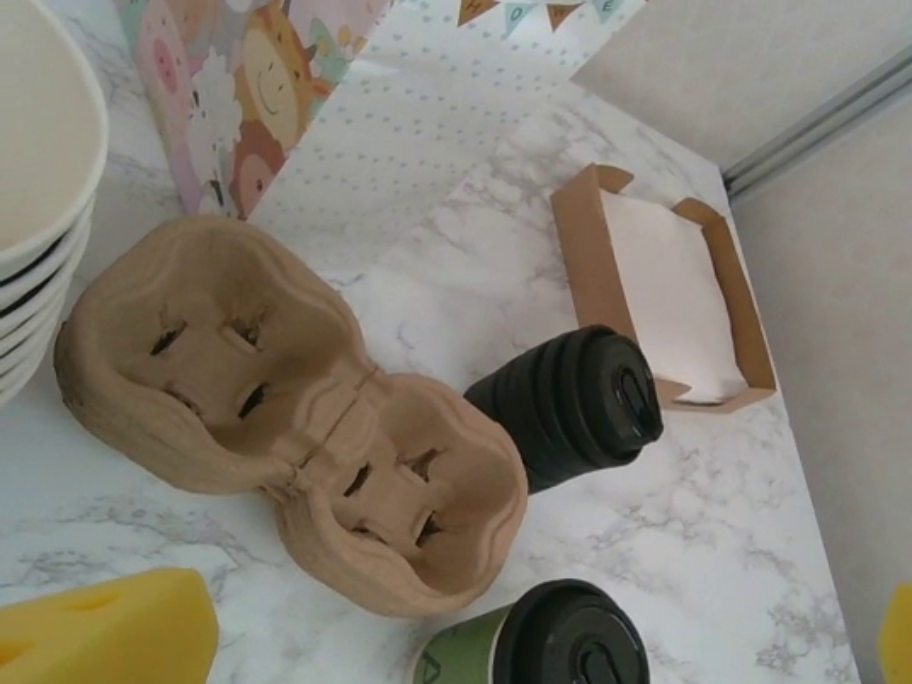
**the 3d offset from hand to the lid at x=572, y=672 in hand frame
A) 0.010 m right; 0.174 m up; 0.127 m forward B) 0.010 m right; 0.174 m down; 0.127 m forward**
B

